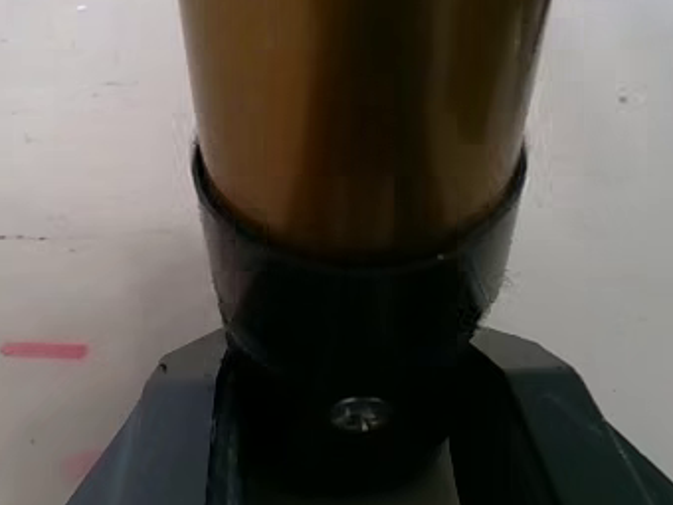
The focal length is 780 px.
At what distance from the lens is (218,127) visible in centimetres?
6.1

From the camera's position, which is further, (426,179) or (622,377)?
(622,377)

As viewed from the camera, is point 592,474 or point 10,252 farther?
point 10,252

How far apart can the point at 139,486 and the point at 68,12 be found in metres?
0.126

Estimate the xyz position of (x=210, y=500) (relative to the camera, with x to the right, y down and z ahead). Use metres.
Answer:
(-0.010, 0.020, 0.063)

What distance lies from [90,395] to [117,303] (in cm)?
1.5

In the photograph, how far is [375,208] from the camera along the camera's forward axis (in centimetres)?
6.0

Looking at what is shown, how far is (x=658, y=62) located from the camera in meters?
0.175

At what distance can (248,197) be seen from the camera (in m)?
0.062

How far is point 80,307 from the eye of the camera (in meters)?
0.107

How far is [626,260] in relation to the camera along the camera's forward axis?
131 mm

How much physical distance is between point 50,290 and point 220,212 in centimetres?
5.4

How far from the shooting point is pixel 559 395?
0.248 feet

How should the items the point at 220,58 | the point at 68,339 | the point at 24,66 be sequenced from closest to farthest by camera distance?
the point at 220,58
the point at 68,339
the point at 24,66

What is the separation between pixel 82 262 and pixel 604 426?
2.98 inches

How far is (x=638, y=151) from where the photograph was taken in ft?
0.498

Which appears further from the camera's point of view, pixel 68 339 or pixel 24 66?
pixel 24 66

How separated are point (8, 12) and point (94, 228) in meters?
0.068

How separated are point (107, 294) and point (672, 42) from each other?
0.139 metres

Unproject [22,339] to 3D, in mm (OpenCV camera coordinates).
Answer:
(-43, 12, 103)

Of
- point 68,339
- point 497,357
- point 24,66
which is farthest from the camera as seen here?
point 24,66

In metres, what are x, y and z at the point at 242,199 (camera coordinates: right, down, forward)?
(-0.008, -0.004, 0.063)

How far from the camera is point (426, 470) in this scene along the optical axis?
9.4 cm
